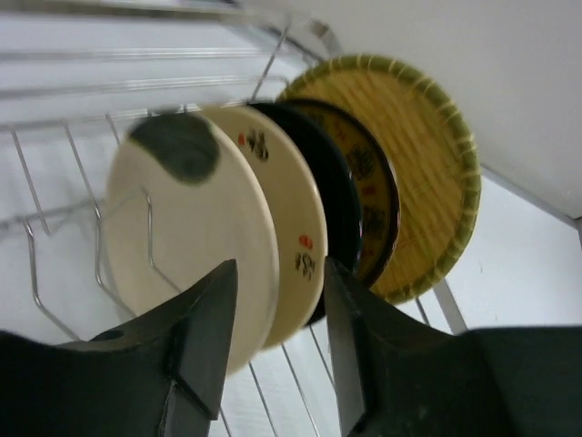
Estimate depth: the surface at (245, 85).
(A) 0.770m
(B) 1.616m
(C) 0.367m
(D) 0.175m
(C)
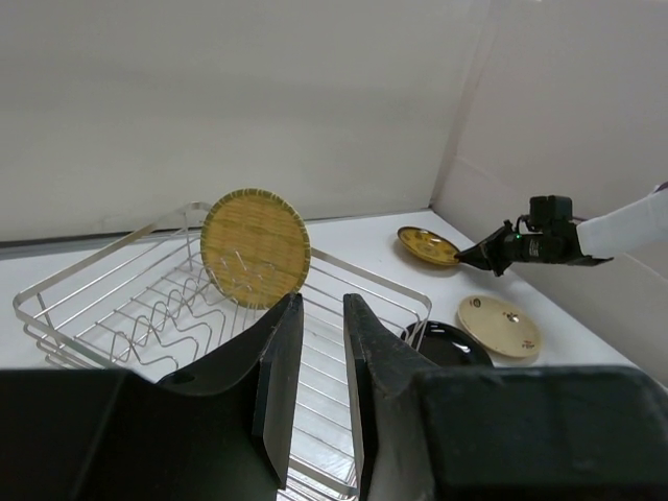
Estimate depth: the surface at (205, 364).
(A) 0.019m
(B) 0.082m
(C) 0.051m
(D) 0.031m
(B)
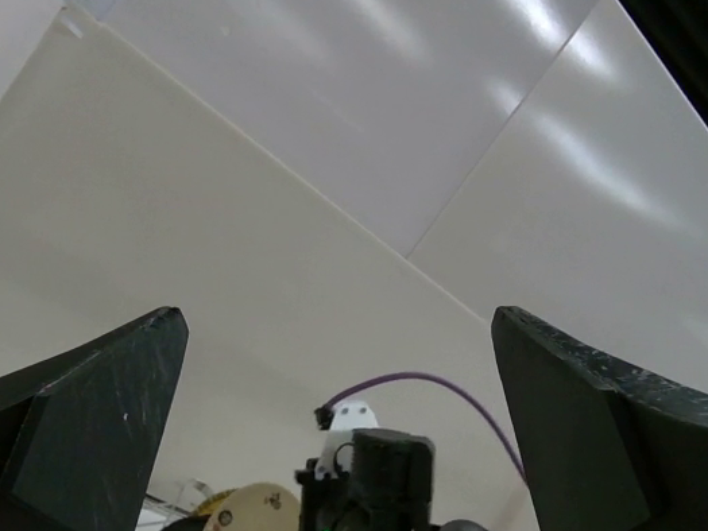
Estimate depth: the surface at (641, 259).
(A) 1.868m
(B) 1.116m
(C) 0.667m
(B)
